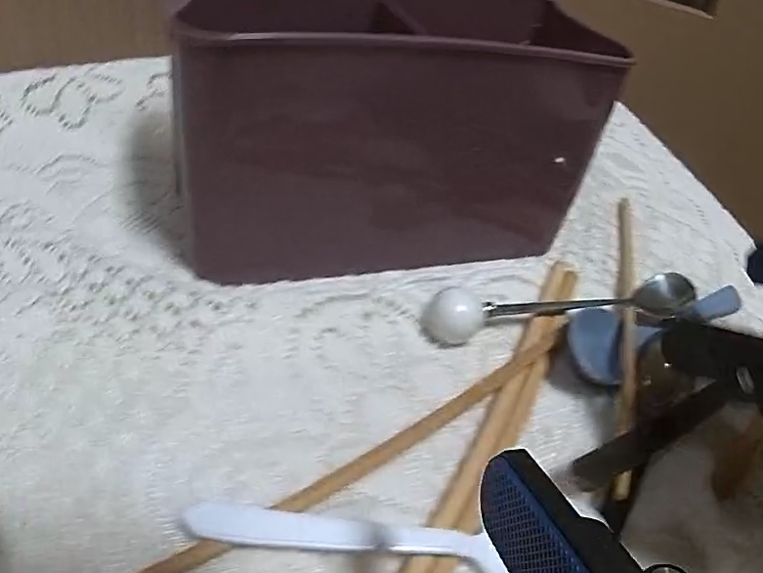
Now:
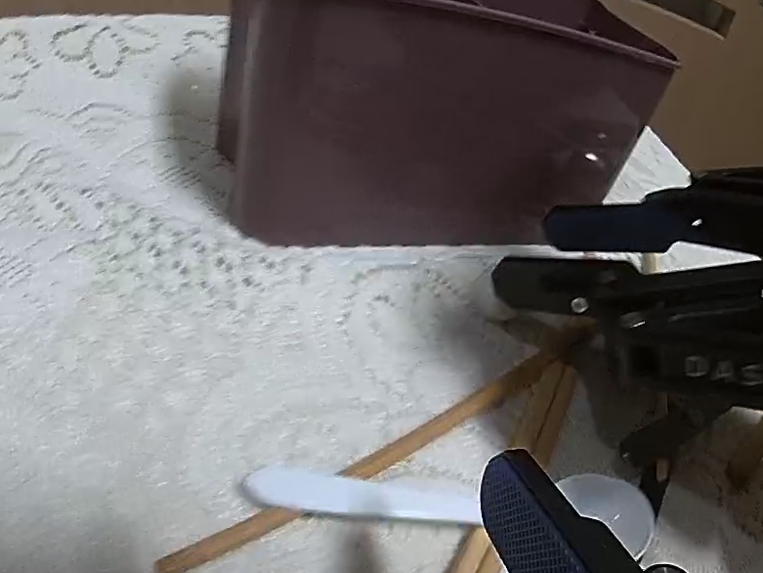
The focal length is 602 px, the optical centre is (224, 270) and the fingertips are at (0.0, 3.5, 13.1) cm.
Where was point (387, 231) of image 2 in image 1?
[339, 261]
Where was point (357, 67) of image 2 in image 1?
[284, 112]
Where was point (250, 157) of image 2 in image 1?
[193, 203]
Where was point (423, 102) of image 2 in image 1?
[351, 136]
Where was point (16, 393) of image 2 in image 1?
out of view
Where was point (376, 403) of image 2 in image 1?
[322, 434]
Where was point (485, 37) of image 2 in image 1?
[418, 64]
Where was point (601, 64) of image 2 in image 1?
[548, 72]
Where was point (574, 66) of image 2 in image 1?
[519, 79]
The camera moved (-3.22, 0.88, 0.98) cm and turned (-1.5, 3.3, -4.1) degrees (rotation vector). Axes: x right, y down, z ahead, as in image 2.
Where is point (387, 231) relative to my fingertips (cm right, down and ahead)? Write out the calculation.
In image 1: (339, 261)
Lens distortion: small
Corrected for the turn = (339, 261) rotated by (1.5, -3.3, 4.1) degrees = (304, 252)
Disparity in x = 304 - 387 = -83 px
Pixels from centre = 304 - 224 = 80 px
Depth = (focal length * move right - pixels from centre * move ahead) / disparity = (602 * (-3.22) - 80 * 0.98) / (-83) = (-1938.44 - 78.4) / (-83) = -2016.84 / (-83) = 24.3 cm
Right of the camera: about 6.8 cm
Down from the camera: about -1.6 cm
From the fingertips = (right, down, depth) - fingertips = (6.8, -1.6, 24.3) - (0.0, 3.5, 13.1) = (6.8, -5.1, 11.2) cm
Is that point where the fingertips would close? no
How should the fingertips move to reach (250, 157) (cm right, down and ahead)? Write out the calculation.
In image 1: (193, 203)
Lens distortion: small
Corrected for the turn = (193, 203) rotated by (1.5, -3.3, 4.1) degrees = (163, 183)
Disparity in x = 163 - 250 = -87 px
Pixels from centre = 163 - 224 = -61 px
Depth = (focal length * move right - pixels from centre * move ahead) / disparity = (602 * (-3.22) - (-61) * 0.98) / (-87) = (-1938.44 - (-59.78)) / (-87) = -1878.66 / (-87) = 21.6 cm
Right of the camera = (x - centre x) * depth / focal length = (250 - 224) * 21.6 / 602 = 0.9 cm
Down from the camera = (y - centre y) * depth / focal length = (157 - 270) * 21.6 / 602 = -4.1 cm
From the fingertips = (right, down, depth) - fingertips = (0.9, -4.1, 21.6) - (0.0, 3.5, 13.1) = (0.9, -7.6, 8.5) cm
Is that point where the fingertips would close? no
